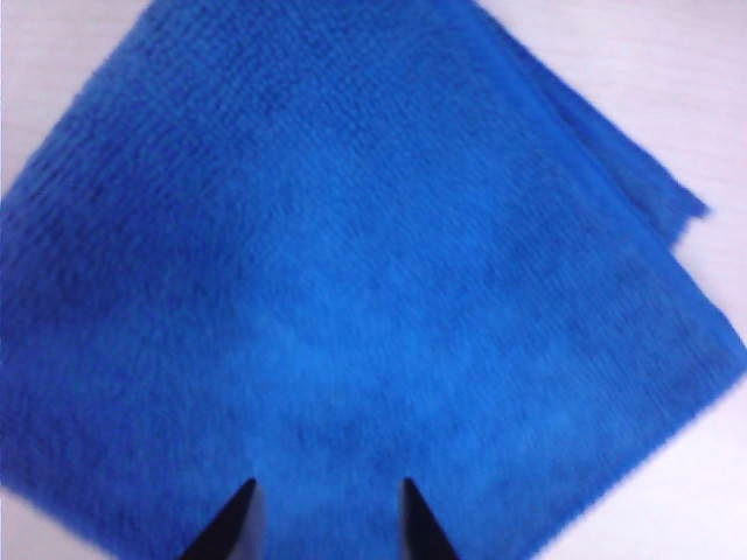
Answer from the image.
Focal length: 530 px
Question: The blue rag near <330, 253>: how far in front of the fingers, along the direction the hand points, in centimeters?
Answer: 5.2 cm

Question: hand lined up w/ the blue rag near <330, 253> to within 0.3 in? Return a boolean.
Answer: False

